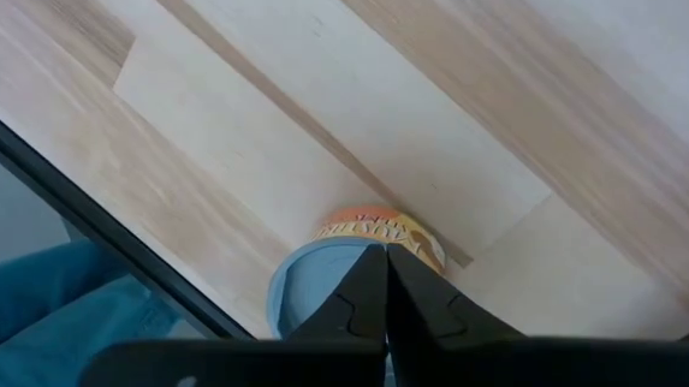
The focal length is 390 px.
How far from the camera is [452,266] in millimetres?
166

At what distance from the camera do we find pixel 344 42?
0.474 ft

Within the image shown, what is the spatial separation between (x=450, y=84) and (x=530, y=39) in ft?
0.095

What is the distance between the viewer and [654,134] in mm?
130

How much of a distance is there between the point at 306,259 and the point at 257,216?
4.9cm

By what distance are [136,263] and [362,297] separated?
0.581ft

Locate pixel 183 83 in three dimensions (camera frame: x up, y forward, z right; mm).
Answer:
(47, 166, -69)

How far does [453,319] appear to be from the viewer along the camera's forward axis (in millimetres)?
65

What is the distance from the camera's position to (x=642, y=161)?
133 millimetres

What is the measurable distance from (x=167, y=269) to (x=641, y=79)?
0.720ft

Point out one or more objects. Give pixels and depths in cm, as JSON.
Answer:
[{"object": "orange-labelled can", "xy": [375, 232], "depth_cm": 13.9}]

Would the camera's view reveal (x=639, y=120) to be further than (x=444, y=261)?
No

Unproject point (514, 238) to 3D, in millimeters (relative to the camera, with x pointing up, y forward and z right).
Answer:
(-18, 155, 67)

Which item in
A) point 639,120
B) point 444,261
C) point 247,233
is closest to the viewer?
point 639,120

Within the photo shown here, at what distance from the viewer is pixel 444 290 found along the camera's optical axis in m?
0.076

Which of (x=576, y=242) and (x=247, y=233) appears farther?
(x=247, y=233)

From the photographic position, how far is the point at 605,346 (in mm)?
35

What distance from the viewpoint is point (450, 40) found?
0.135 m
